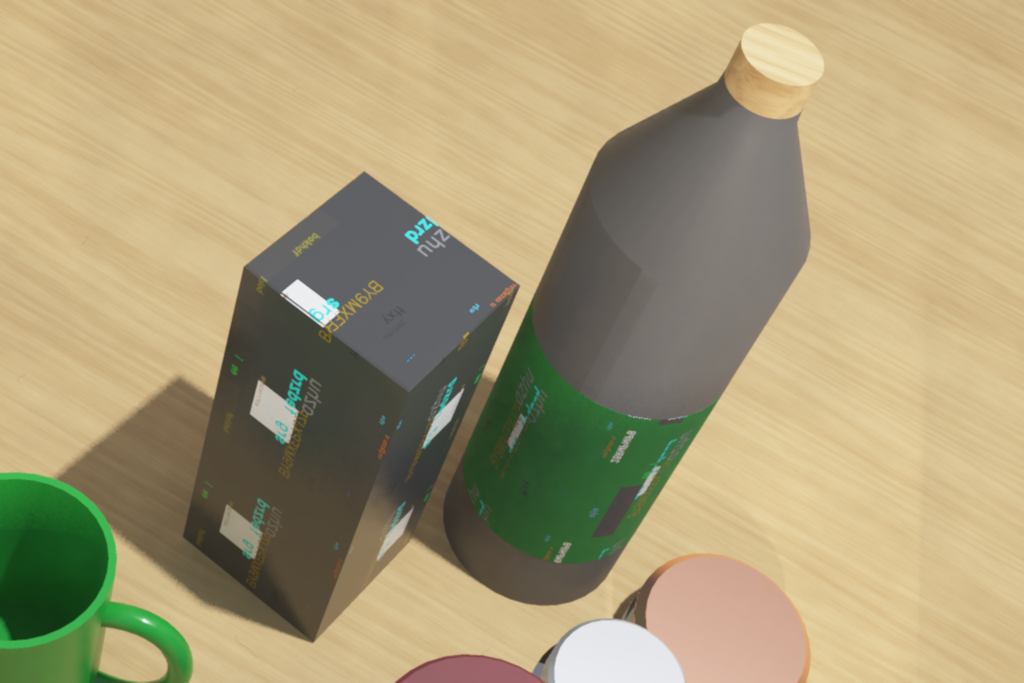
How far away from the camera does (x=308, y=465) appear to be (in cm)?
64.6

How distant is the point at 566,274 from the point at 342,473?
0.115 metres

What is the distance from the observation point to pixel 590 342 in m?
0.632

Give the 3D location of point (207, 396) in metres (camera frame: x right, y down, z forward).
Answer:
(-0.146, 0.026, 0.791)

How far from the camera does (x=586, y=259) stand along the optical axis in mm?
615

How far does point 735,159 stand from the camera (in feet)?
1.882

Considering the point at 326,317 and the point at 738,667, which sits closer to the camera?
the point at 326,317

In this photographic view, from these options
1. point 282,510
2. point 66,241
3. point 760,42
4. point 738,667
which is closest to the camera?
point 760,42

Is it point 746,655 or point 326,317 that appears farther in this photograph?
point 746,655

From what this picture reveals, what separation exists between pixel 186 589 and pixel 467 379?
174mm

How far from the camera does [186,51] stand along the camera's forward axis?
92.7cm

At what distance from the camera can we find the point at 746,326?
2.025ft

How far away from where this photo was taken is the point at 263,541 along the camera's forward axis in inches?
27.62

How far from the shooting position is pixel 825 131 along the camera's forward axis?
3.394ft

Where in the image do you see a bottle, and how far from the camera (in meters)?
(638, 326), 0.613 meters

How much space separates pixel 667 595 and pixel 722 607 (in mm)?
26

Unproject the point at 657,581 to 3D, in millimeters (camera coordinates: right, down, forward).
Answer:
(66, 109, 754)

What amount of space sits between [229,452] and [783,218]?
0.245 metres
